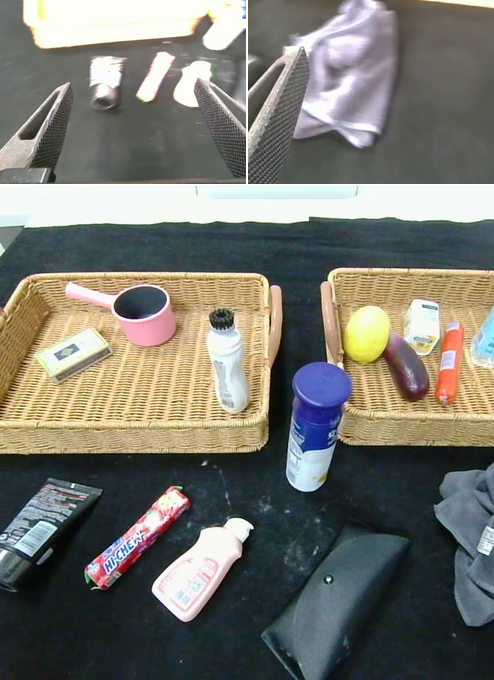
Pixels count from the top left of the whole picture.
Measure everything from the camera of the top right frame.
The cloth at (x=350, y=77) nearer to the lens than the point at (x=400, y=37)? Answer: yes
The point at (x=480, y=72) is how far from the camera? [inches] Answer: 13.9
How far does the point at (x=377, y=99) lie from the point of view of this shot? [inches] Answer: 13.3
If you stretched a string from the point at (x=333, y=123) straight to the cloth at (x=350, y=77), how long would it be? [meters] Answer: 0.051
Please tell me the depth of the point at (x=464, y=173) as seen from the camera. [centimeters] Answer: 31.3
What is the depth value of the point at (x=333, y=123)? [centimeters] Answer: 31.2
